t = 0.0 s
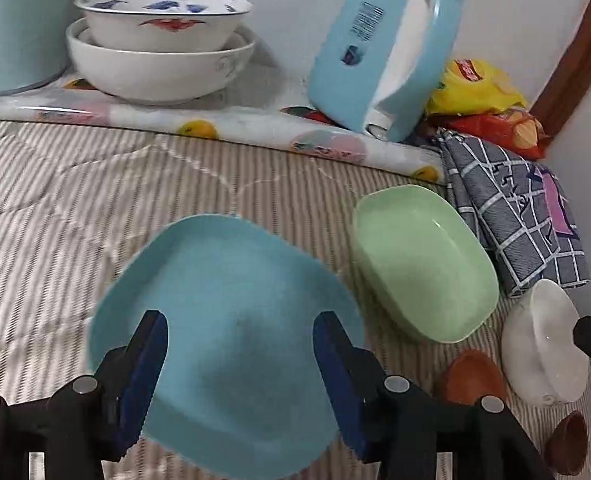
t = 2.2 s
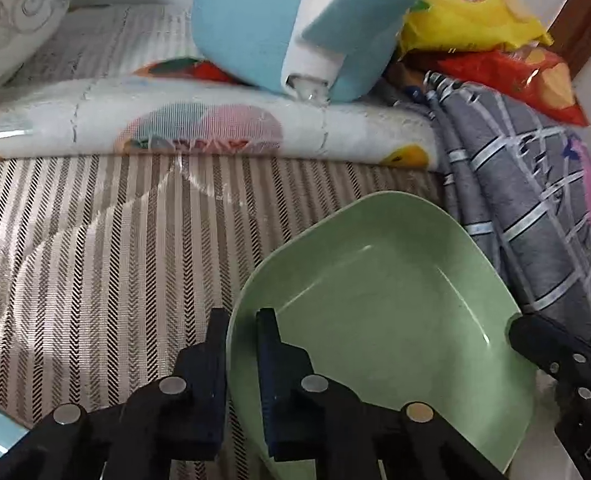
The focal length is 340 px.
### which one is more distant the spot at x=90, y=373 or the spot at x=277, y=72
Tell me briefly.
It would be the spot at x=277, y=72.

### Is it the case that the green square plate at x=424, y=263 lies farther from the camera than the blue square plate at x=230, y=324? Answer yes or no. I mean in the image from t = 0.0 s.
Yes

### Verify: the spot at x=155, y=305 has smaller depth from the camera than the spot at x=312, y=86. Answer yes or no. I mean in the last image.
Yes

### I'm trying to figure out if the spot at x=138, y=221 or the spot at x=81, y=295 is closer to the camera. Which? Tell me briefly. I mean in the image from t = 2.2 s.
The nearer one is the spot at x=81, y=295.

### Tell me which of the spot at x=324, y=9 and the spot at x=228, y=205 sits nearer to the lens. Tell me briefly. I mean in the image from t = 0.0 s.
The spot at x=228, y=205, it seems.

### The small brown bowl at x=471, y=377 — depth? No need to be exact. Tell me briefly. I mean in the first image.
About 23 centimeters from the camera.

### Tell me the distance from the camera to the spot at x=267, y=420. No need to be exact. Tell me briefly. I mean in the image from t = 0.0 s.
I'd estimate 17 centimeters.

